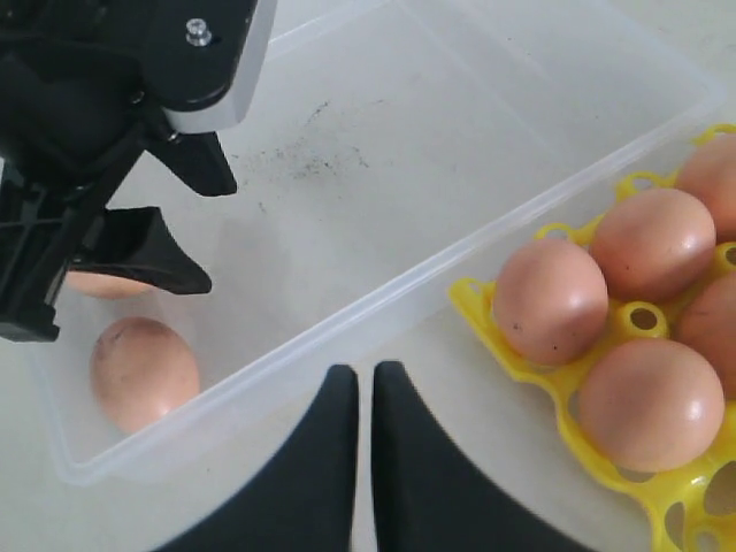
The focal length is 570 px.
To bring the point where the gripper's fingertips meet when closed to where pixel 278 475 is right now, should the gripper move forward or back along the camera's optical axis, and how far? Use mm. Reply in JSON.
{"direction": "back", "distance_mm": 43}

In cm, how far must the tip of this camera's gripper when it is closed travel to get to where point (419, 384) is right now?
15.4

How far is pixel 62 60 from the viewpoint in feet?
0.521

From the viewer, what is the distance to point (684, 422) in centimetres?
18.1

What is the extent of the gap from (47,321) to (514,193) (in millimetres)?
240

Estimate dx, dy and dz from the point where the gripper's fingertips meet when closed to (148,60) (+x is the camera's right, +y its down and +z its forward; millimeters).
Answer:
(-59, -85, 38)

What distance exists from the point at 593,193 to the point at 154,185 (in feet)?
0.849

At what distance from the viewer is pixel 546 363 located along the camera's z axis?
22.7 cm

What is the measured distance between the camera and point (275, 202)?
1.105 ft

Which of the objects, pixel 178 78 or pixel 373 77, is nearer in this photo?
pixel 178 78

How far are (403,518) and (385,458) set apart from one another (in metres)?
0.016

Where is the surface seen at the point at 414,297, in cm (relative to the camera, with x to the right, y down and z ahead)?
(2.5, 2.3, 28.4)

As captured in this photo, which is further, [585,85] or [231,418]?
[585,85]

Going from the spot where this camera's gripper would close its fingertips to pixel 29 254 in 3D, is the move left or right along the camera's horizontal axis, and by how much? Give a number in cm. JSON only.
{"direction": "left", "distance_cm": 9.8}

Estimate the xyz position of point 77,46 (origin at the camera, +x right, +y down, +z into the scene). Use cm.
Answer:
(-7.9, -5.6, 15.7)

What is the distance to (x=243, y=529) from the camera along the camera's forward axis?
64 mm

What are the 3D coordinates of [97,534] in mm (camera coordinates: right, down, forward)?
(-118, 124, 251)

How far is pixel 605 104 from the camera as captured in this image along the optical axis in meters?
0.349

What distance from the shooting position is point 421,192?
328mm

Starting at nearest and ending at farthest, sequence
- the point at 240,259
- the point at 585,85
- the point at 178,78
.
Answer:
the point at 178,78 < the point at 240,259 < the point at 585,85

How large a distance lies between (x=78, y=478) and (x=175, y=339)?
0.079 meters

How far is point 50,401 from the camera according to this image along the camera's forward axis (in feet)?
0.943

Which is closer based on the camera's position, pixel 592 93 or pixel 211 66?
pixel 211 66

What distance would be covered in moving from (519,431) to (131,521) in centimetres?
17.5

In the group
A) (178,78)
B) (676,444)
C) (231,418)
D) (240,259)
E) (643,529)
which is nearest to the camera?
(178,78)

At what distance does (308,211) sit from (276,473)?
26.0 cm

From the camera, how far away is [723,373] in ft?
0.654
